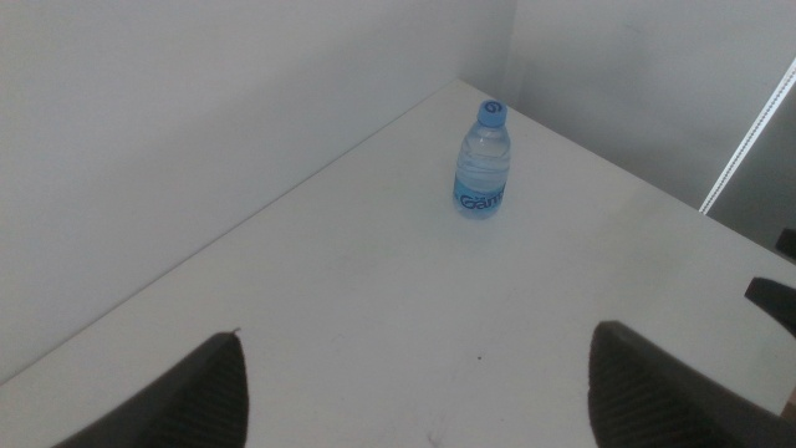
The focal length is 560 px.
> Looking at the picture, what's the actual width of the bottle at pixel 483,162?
About 6.2 cm.
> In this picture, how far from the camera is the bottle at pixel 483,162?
About 64.2 cm.
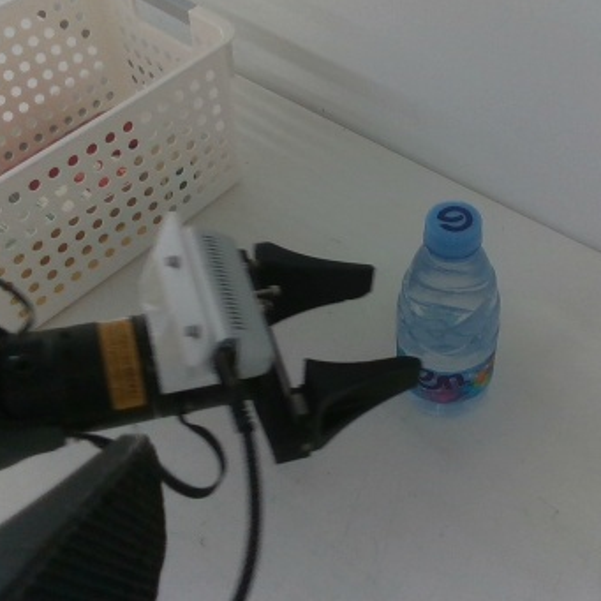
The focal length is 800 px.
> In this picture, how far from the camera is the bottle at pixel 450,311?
About 45.8 cm.
